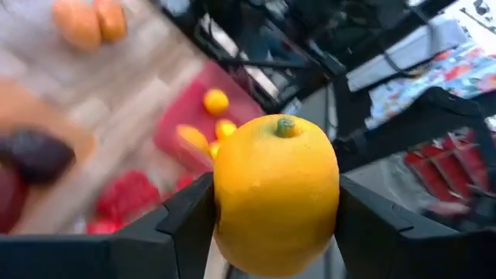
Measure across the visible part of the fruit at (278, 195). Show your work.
True span ≈ 4.3 cm
Endpoints: (215, 195), (338, 195)
Apparent span = 338 - 215 = 123 px
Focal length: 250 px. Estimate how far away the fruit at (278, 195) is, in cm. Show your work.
Distance from the camera = focal length * true span / apparent span = 250 * 4.3 / 123 = 8.7 cm
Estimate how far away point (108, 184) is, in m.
0.381
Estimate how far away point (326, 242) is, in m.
0.091
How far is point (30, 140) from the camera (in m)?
0.289
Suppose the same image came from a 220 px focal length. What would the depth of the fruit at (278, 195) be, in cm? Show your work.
Distance from the camera = focal length * true span / apparent span = 220 * 4.3 / 123 = 7.7 cm
